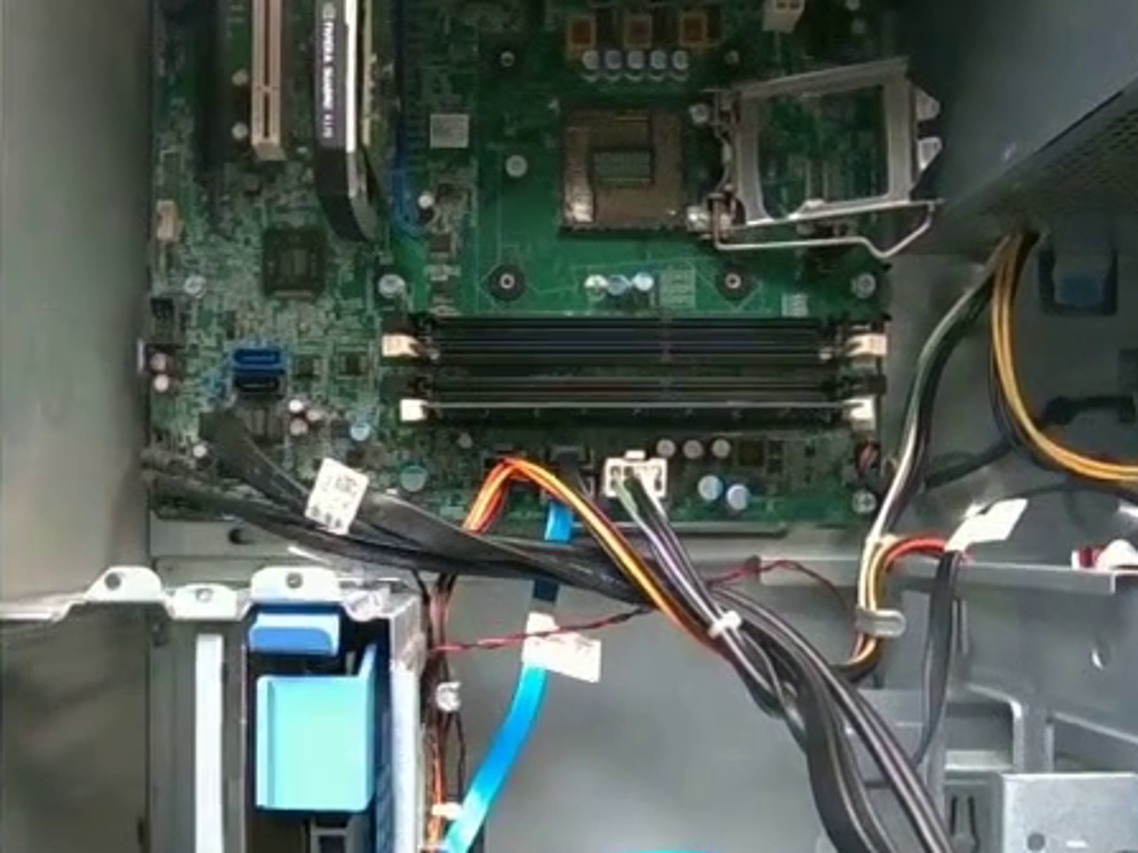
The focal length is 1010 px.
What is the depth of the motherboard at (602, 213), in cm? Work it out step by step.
True span: about 24.8 cm
Edges: (156, 199), (922, 224)
Span in pixels = sqrt((922 - 156)^2 + (224 - 199)^2) = 766 px
Depth = focal length * true span / span in pixels = 1010 * 24.8 / 766 = 32.7 cm
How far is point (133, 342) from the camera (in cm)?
32.7
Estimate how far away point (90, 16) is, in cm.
28.9
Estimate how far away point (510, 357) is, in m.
0.33
